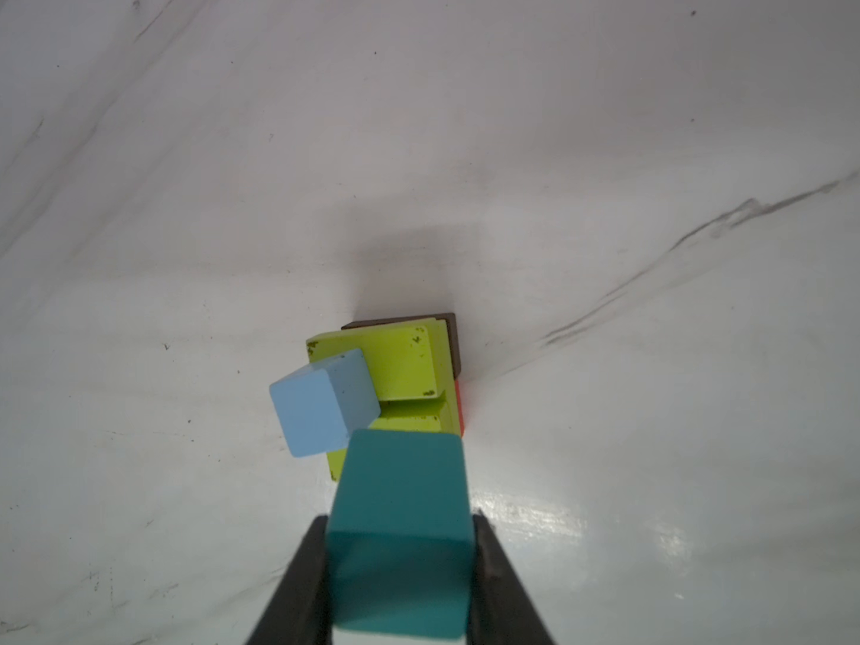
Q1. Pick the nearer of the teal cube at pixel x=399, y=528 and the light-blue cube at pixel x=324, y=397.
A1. the teal cube

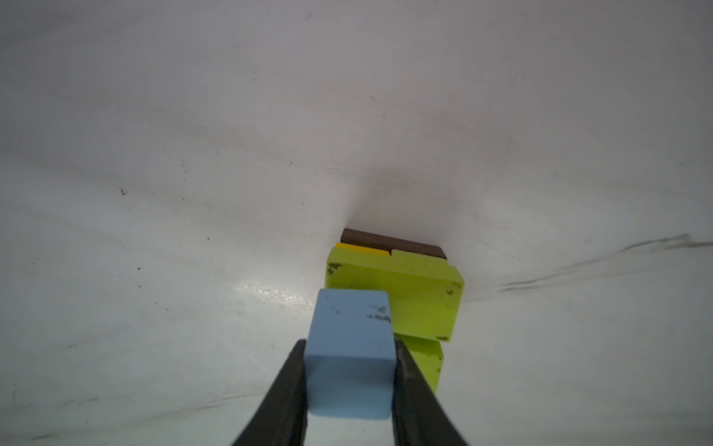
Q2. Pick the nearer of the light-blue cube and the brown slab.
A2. the light-blue cube

